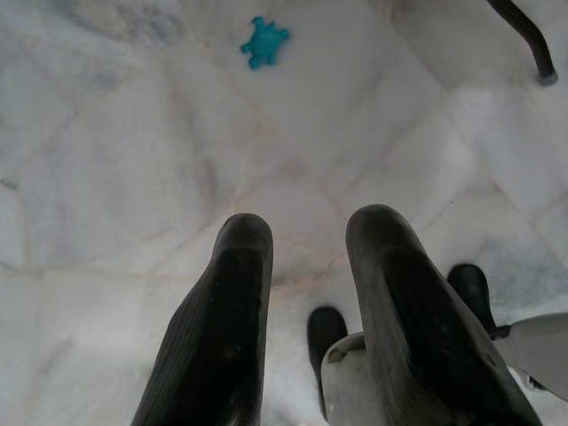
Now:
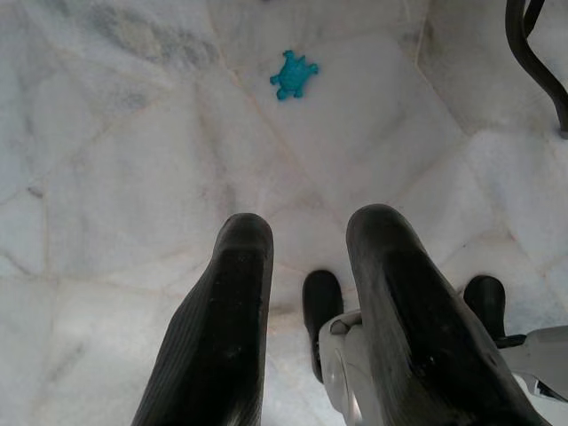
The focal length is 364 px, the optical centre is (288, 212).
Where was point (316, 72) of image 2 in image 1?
[287, 37]
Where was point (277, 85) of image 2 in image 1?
[249, 54]
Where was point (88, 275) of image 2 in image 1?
[71, 264]
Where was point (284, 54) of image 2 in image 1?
[253, 21]
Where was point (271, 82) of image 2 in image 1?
[242, 52]
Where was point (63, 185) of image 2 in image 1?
[37, 175]
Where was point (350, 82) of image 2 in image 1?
[323, 45]
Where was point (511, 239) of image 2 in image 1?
[498, 191]
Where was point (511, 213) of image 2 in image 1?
[496, 165]
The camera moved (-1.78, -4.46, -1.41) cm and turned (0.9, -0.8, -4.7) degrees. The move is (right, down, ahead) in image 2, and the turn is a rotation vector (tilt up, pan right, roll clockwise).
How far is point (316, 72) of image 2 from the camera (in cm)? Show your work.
In image 1: (287, 37)
Lens distortion: small
Corrected for the turn = (287, 37) rotated by (-0.9, 0.8, 4.7) degrees = (306, 45)
Parallax in y = 45 - 72 = -27 px
Pixels from centre = 45 - 212 = -167 px
Depth = (focal length · move down - pixels from centre · move ahead) / parallax = (364 · (-4.46) - (-167) · (-1.41)) / (-27) = (-1623.44 - 235.47) / (-27) = -1858.91 / (-27) = 68.8 cm
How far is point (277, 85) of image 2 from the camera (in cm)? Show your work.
In image 1: (249, 54)
Lens distortion: small
Corrected for the turn = (249, 54) rotated by (-0.9, 0.8, 4.7) degrees = (267, 58)
Parallax in y = 58 - 85 = -27 px
Pixels from centre = 58 - 212 = -154 px
Depth = (focal length · move down - pixels from centre · move ahead) / parallax = (364 · (-4.46) - (-154) · (-1.41)) / (-27) = (-1623.44 - 217.14) / (-27) = -1840.58 / (-27) = 68.2 cm
